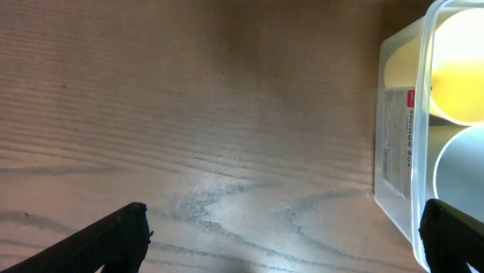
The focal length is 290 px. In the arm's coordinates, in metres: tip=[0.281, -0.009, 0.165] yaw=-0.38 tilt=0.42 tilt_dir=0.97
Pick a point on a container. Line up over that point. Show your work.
Container: at (405, 119)
Where the gripper would land: (259, 141)
Error right in the picture ≈ 0.102 m
Error up in the picture ≈ 0.026 m
Picture right, in the arm's axes = (cos(yaw), sin(yaw)) = (cos(-0.38), sin(-0.38)) = (0.929, -0.371)
Picture up, in the arm's axes = (-sin(yaw), cos(yaw)) = (0.371, 0.929)
Move = error right × picture right + error up × picture up = 0.102 × (0.929, -0.371) + 0.026 × (0.371, 0.929) = (0.104, -0.014) m
Target = tip + move = (0.281, -0.009) + (0.104, -0.014) = (0.385, -0.023) m
Length of the move = √(0.104² + (-0.014)²) = 0.105 m
Lined up before the move (within 0.02 m)? 0.105 ≥ 0.02, so no
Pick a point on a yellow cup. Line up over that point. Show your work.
Yellow cup: at (480, 46)
Where the gripper would land: (259, 141)
Error right in the picture ≈ 0.162 m
Error up in the picture ≈ 0.081 m
Picture right, in the arm's axes = (cos(yaw), sin(yaw)) = (cos(-0.38), sin(-0.38)) = (0.929, -0.371)
Picture up, in the arm's axes = (-sin(yaw), cos(yaw)) = (0.371, 0.929)
Move = error right × picture right + error up × picture up = 0.162 × (0.929, -0.371) + 0.081 × (0.371, 0.929) = (0.181, 0.015) m
Target = tip + move = (0.281, -0.009) + (0.181, 0.015) = (0.462, 0.006) m
Length of the move = √(0.181² + 0.015²) = 0.182 m
Lined up before the move (within 0.02 m)? 0.182 ≥ 0.02, so no
